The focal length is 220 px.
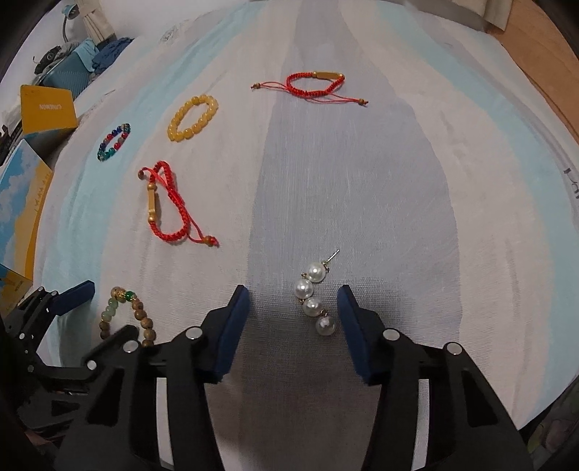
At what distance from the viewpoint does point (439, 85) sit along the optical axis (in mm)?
227

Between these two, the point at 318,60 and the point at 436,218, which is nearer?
the point at 436,218

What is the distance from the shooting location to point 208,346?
0.234 feet

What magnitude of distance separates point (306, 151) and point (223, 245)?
9.5 cm

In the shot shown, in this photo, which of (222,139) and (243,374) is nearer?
(243,374)

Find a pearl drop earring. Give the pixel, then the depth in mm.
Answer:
(312, 307), 122 mm

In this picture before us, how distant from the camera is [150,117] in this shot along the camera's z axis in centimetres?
22.0

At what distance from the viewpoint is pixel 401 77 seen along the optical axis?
0.757 ft

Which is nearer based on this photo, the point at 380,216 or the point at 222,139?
the point at 380,216

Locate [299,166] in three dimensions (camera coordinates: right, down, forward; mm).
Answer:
(3, -52, 162)

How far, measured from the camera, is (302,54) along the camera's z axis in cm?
27.2

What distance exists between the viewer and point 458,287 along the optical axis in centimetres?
11.9

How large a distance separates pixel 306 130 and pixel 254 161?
0.05 m

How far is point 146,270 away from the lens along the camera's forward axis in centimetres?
13.6

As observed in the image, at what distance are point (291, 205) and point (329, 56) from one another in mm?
291

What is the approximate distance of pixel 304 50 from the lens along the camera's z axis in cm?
28.2

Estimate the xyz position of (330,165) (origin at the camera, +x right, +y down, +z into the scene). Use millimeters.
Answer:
(26, -53, 160)

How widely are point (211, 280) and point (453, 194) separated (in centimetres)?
19.2
